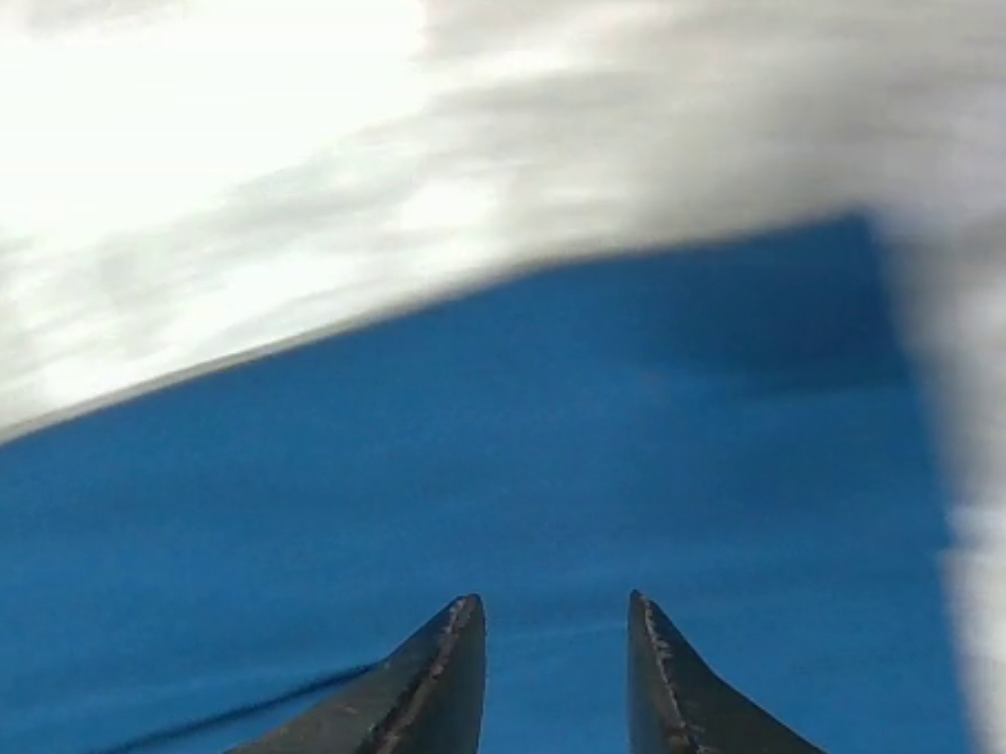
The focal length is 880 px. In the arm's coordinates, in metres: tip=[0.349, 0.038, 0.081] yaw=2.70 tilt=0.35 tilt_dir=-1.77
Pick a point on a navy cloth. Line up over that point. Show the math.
Navy cloth: pixel (691, 425)
Spot straight below the gripper: (587, 443)
Offset right in the image ≈ 0.024 m
Offset up in the image ≈ 0.005 m
Image right, in the arm's axes = (cos(yaw), sin(yaw)) = (cos(2.70), sin(2.70)) = (-0.904, 0.427)
Image up, in the arm's axes = (-sin(yaw), cos(yaw)) = (-0.427, -0.904)
Move = offset right * image right + offset up * image up = 0.024 * (-0.904, 0.427) + 0.005 * (-0.427, -0.904) = (-0.024, 0.006) m
New position = tip + move = (0.349, 0.038) + (-0.024, 0.006) = (0.325, 0.044) m
Distance to move = sqrt((-0.024)^2 + 0.006^2) = 0.025 m
Lined up before moving (within 0.02 m)? 0.025 >= 0.02, so no
